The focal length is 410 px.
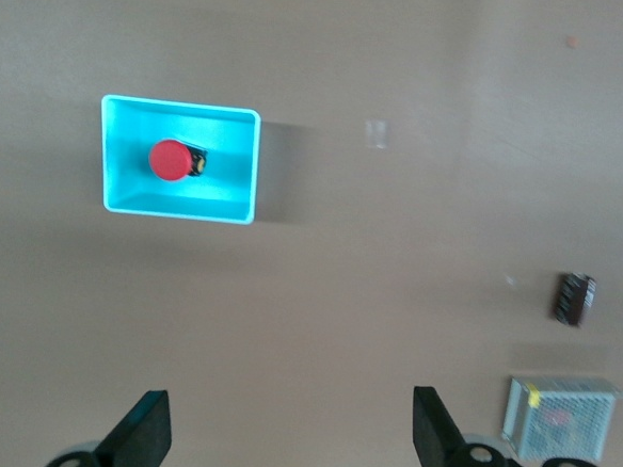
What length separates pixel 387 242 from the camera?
490 millimetres

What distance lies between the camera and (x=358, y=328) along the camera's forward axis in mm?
514

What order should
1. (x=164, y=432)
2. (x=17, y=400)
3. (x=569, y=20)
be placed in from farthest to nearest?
(x=17, y=400) → (x=569, y=20) → (x=164, y=432)

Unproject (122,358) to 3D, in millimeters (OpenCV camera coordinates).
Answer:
(-236, 157, 515)

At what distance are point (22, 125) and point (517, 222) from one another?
569 millimetres

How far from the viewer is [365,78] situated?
45.0 centimetres

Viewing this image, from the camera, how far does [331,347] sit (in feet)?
1.701

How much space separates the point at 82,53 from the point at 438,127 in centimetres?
38.9

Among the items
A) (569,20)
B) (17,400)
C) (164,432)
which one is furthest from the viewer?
(17,400)

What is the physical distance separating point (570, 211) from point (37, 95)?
615mm

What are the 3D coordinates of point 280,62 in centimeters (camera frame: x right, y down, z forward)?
(-3.3, -18.3, 44.5)

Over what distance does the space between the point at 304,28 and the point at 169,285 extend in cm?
32.7

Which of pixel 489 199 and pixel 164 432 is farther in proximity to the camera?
pixel 489 199

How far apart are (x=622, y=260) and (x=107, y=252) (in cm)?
62.7

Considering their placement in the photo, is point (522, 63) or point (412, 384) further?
point (412, 384)

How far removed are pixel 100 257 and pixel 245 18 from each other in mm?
313

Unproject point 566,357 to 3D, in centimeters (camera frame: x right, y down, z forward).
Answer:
(33.8, 16.4, 53.1)

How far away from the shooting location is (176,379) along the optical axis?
52.3 cm

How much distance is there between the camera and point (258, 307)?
50.5 centimetres

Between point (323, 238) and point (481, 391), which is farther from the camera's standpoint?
point (481, 391)

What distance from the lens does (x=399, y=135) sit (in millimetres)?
463

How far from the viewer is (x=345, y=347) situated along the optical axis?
51.9cm

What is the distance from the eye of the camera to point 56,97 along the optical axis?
44.6cm
